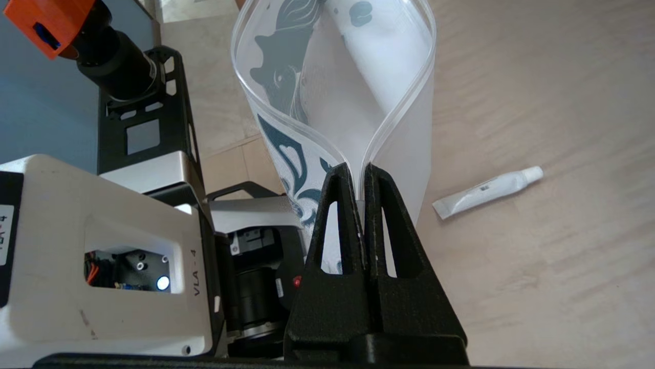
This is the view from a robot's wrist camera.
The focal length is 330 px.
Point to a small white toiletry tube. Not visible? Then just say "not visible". [486, 192]
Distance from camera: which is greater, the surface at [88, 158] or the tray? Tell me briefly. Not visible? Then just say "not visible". not visible
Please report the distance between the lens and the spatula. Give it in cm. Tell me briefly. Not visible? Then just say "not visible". not visible
